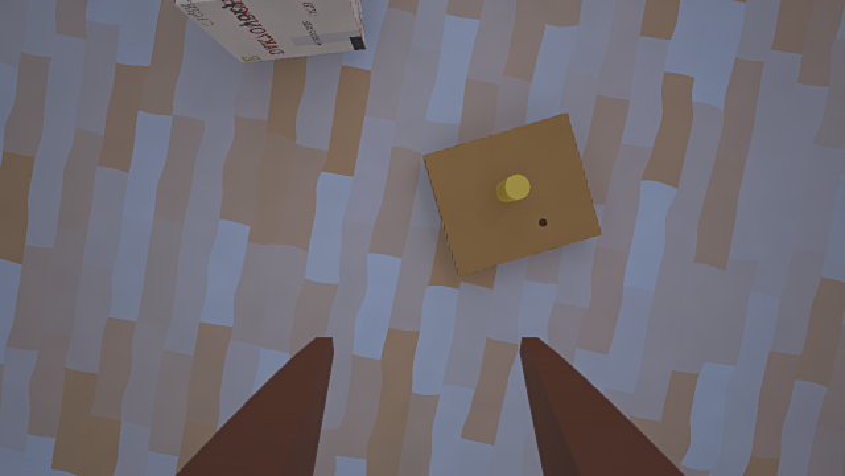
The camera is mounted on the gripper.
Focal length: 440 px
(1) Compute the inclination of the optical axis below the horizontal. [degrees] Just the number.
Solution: 88
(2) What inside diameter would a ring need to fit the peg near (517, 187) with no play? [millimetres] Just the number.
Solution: 11
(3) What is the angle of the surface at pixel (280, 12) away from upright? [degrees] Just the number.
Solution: 0
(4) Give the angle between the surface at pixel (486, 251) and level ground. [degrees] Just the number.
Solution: 0
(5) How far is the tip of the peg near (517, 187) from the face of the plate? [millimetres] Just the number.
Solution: 27
